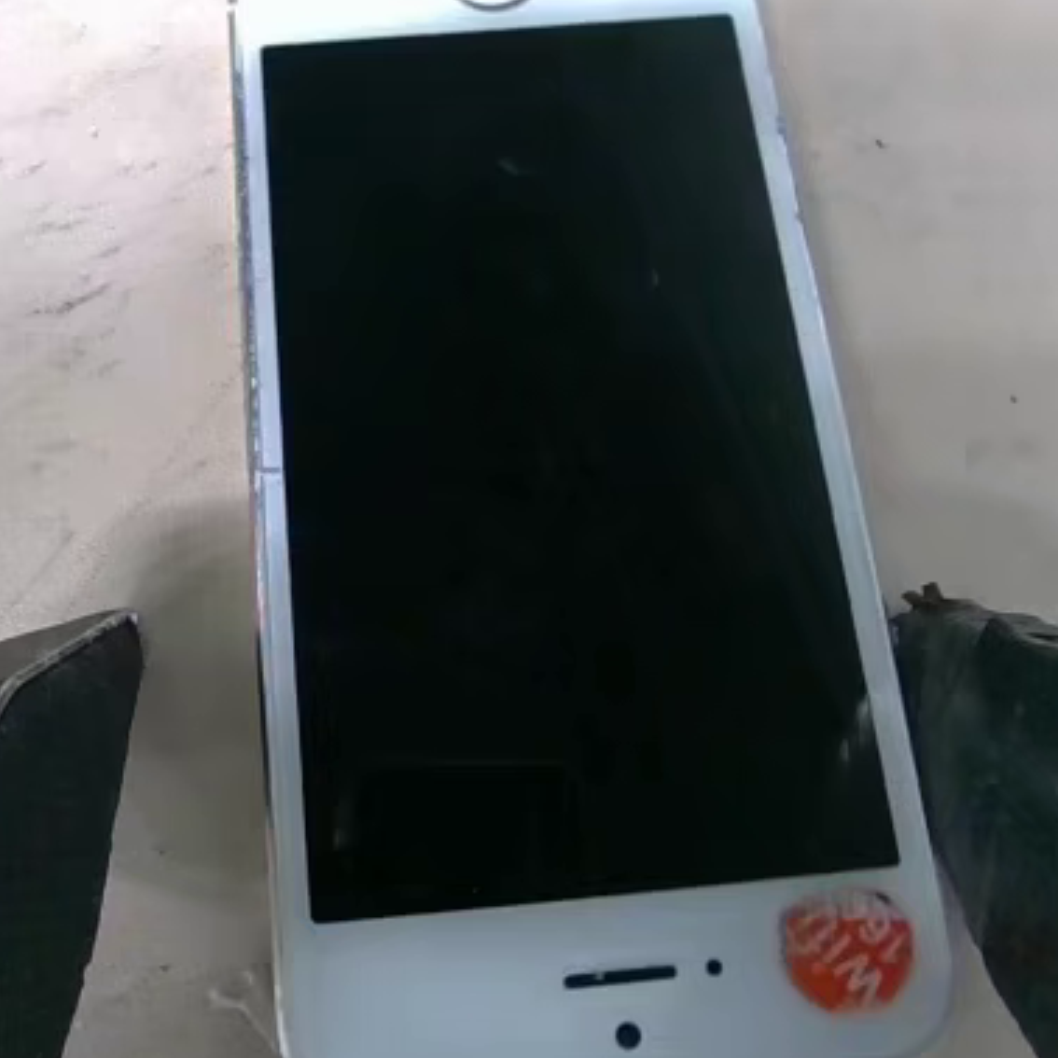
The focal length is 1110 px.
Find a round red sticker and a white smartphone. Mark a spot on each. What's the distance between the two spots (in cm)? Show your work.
Round red sticker: at (849, 939), depth ≈ 9.0 cm
White smartphone: at (605, 860), depth ≈ 9.2 cm
Difference across the image ≈ 2.1 cm
Depth difference = 9.2 - 9.0 = 0.2 cm
Total distance = √(difference across the image² + depth difference²) = √(2.1² + 0.2²) = 2.1 cm
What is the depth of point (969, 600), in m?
0.101
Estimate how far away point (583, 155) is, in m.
0.111
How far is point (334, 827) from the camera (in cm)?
9.4
